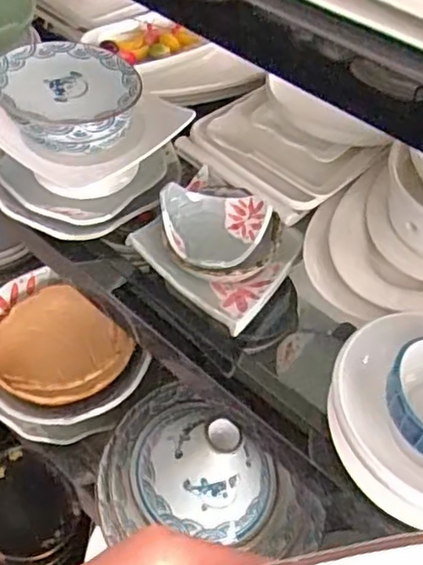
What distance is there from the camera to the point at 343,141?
75.4 centimetres

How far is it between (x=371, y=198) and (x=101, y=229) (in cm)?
34.0

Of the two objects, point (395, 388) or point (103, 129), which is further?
point (103, 129)

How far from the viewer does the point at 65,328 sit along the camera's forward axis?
3.234ft

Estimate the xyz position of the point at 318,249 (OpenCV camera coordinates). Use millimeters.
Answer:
(126, -40, 707)

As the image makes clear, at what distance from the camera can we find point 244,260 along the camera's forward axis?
667 mm

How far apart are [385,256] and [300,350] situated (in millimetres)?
276

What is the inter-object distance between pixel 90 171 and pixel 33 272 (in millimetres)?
346

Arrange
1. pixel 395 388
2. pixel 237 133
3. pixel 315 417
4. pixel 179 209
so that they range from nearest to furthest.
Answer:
1. pixel 395 388
2. pixel 315 417
3. pixel 179 209
4. pixel 237 133

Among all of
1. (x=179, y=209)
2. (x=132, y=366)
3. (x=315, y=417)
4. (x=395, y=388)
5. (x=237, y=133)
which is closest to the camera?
(x=395, y=388)

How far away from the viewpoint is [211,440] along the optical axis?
0.757 metres

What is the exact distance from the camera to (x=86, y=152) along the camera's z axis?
27.61 inches

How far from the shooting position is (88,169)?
28.04 inches

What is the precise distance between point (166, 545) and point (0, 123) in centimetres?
56.5

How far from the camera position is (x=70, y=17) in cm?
102.9

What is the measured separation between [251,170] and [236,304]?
0.636ft

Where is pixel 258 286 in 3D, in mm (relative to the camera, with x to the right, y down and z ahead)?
(54, 3, 687)

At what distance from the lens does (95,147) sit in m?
0.696

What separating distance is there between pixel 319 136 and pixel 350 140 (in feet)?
0.133

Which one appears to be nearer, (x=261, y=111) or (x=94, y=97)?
(x=94, y=97)

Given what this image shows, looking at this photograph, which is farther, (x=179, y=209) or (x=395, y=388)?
(x=179, y=209)

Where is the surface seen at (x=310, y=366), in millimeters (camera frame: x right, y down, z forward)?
(150, 126, 927)

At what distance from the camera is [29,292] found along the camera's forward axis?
0.994 meters
